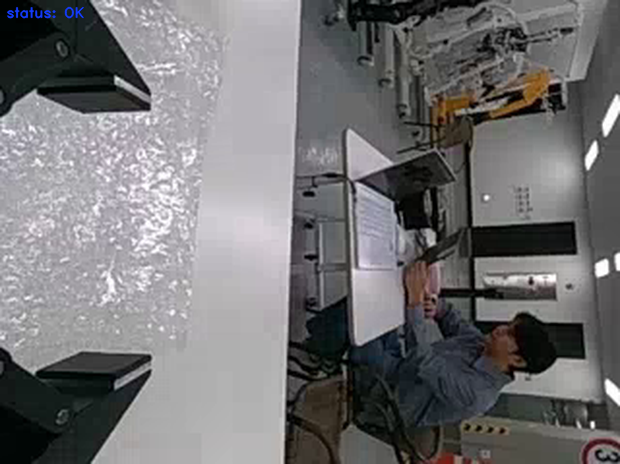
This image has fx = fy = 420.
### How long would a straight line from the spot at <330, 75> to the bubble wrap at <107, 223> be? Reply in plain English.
That's roughly 2.73 metres.

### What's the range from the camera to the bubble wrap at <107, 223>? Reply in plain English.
Close to 0.31 metres.

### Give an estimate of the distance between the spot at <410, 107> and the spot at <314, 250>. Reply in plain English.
My estimate is 2.94 metres.

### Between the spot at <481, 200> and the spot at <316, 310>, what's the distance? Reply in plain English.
Approximately 5.08 metres.

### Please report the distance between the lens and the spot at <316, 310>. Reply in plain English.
2.34 metres from the camera.

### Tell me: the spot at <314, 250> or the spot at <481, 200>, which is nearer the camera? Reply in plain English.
That's the spot at <314, 250>.

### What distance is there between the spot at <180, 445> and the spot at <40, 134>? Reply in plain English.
Close to 0.29 metres.

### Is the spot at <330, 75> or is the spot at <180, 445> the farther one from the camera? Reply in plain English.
I'd go with the spot at <330, 75>.

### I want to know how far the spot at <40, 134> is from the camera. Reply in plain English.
Approximately 0.27 metres.

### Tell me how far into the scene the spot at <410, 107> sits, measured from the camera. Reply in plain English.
Around 4.64 metres.

